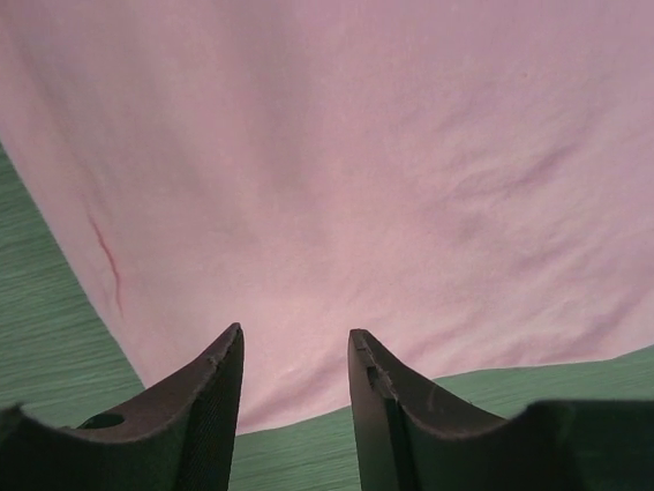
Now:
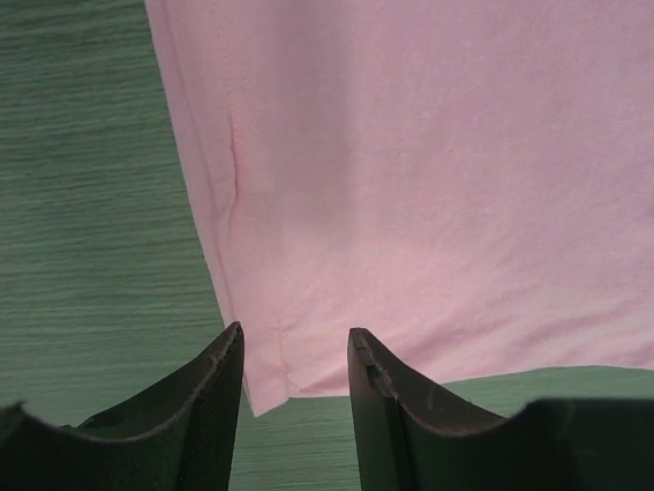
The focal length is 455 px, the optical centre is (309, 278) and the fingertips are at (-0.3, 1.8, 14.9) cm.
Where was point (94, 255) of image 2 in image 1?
[22, 345]
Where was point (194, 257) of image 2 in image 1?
[102, 333]
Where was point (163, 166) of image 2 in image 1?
[57, 267]
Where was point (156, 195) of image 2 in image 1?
[57, 290]
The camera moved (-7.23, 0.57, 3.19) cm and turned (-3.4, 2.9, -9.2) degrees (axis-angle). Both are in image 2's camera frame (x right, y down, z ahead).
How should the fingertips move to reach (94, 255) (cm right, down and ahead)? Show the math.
In image 1: (22, 345)
Lens distortion: small
Corrected for the turn = (22, 345) rotated by (3.4, -2.9, 9.2) degrees = (-15, 270)
Parallax in x = -15 - 94 = -109 px
Pixels from centre = -15 - 309 = -324 px
Depth = (focal length * move right - pixels from centre * move ahead) / parallax = (455 * (-7.23) - (-324) * 3.19) / (-109) = (-3289.65 - (-1033.56)) / (-109) = -2256.09 / (-109) = 20.7 cm
Right of the camera = (x - centre x) * depth / focal length = (94 - 309) * 20.7 / 455 = -9.8 cm
Down from the camera = (y - centre y) * depth / focal length = (255 - 278) * 20.7 / 455 = -1.0 cm
Offset = (right, down, depth) - fingertips = (-9.8, -1.0, 20.7) - (-0.3, 1.8, 14.9) = (-9.5, -2.8, 5.8) cm
Between the fingers? no
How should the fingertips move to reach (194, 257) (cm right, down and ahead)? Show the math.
In image 1: (102, 333)
Lens distortion: small
Corrected for the turn = (102, 333) rotated by (3.4, -2.9, 9.2) degrees = (70, 271)
Parallax in x = 70 - 194 = -124 px
Pixels from centre = 70 - 309 = -239 px
Depth = (focal length * move right - pixels from centre * move ahead) / parallax = (455 * (-7.23) - (-239) * 3.19) / (-124) = (-3289.65 - (-762.41)) / (-124) = -2527.24 / (-124) = 20.4 cm
Right of the camera = (x - centre x) * depth / focal length = (194 - 309) * 20.4 / 455 = -5.2 cm
Down from the camera = (y - centre y) * depth / focal length = (257 - 278) * 20.4 / 455 = -0.9 cm
Offset = (right, down, depth) - fingertips = (-5.2, -0.9, 20.4) - (-0.3, 1.8, 14.9) = (-4.9, -2.7, 5.5) cm
Between the fingers? no
